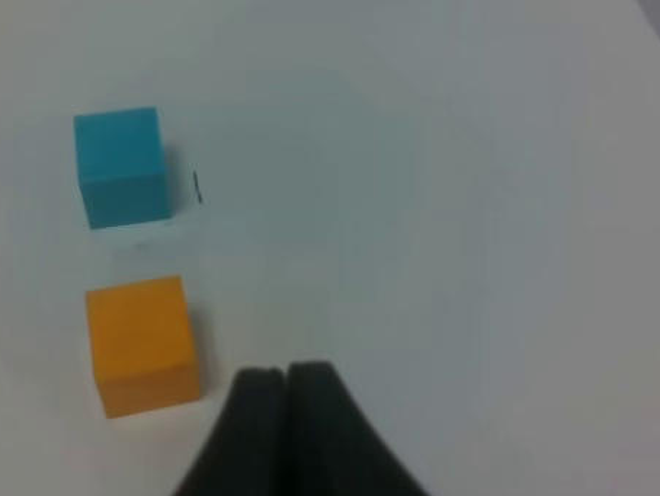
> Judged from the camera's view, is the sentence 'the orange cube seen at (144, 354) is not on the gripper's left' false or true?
false
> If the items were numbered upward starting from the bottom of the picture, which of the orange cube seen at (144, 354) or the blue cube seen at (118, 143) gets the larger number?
the blue cube
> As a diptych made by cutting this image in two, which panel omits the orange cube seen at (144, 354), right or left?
right
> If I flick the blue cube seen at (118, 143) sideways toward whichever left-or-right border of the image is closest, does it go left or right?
left
